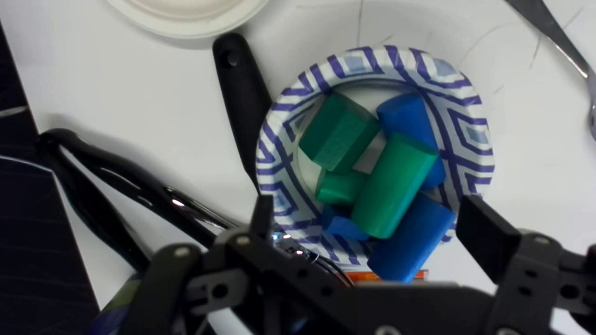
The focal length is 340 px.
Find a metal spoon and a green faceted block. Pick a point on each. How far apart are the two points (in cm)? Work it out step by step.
Metal spoon: pixel (547, 28), depth ≈ 21.4 cm
Green faceted block: pixel (344, 127), depth ≈ 20.8 cm
Gap in the image plane ≈ 14.2 cm
Depth gap = 21.4 − 20.8 = 0.6 cm
Straight-line distance = √(gap in the image plane² + depth gap²) = √(14.2² + 0.6²) = 14.2 cm
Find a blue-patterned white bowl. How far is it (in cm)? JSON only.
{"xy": [385, 65], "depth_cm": 19.7}
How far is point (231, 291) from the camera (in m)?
0.12
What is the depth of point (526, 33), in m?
0.22
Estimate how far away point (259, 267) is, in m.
0.10
